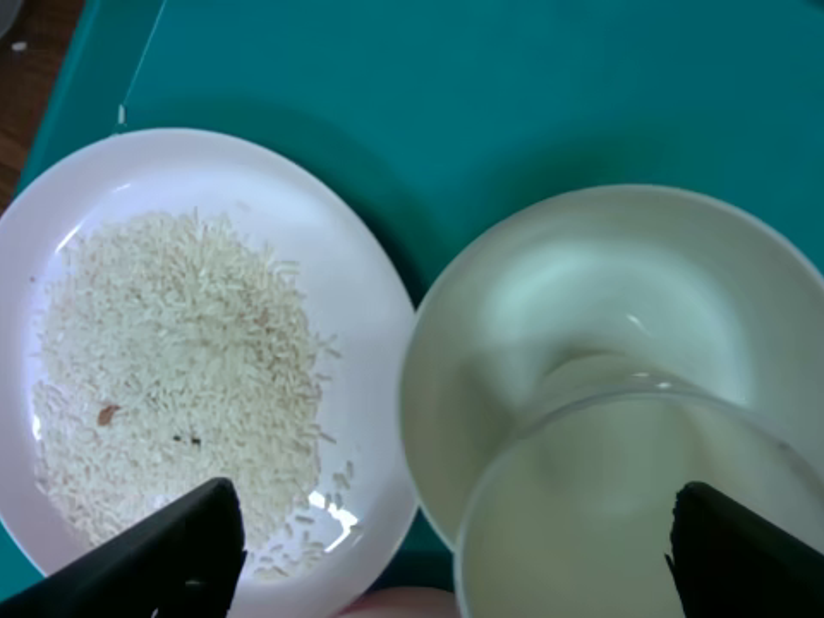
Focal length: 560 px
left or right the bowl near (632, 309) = right
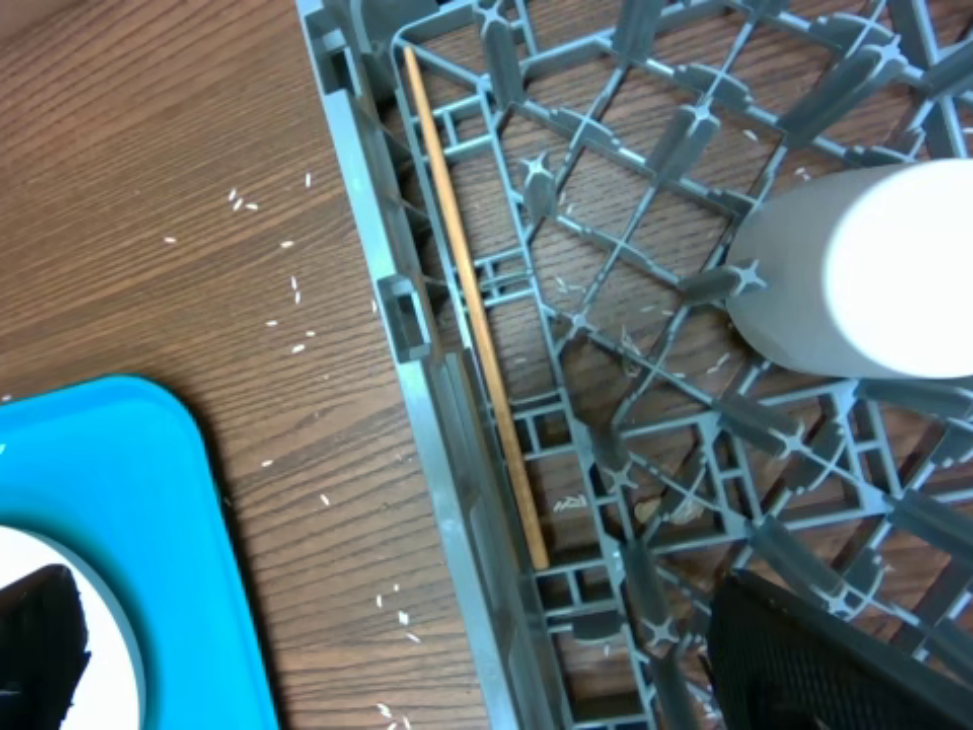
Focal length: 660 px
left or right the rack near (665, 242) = right
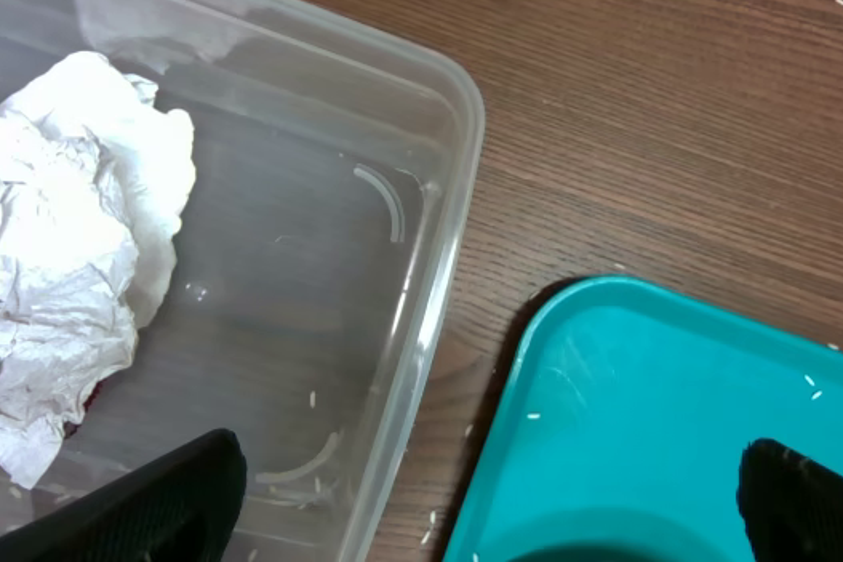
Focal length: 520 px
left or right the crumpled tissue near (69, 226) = left
